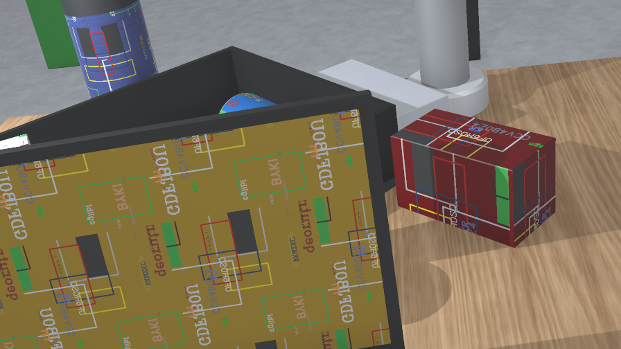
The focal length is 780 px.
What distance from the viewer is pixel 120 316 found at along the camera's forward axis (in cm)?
51.8

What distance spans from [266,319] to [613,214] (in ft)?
1.08

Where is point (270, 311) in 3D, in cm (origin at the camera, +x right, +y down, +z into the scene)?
(-2.7, 9.2, 52.2)

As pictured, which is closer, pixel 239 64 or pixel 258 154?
pixel 258 154

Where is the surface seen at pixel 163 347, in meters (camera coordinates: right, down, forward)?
(-0.100, 0.117, 0.528)

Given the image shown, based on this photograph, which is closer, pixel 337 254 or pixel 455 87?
pixel 337 254

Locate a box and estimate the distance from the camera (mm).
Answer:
(475, 174), 640 mm

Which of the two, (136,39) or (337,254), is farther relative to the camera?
(136,39)

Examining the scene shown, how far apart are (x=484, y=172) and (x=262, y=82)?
371 mm

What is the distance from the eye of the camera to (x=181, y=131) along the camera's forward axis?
47.6 centimetres

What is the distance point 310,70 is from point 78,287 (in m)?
2.45

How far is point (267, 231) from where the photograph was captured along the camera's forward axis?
19.74 inches

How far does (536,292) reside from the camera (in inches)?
23.37

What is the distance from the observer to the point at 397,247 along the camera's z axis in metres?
0.67

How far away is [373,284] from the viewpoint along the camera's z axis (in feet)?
1.70

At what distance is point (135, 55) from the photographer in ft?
3.01

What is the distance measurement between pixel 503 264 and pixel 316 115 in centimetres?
24.2

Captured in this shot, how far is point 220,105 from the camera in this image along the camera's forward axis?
975 millimetres
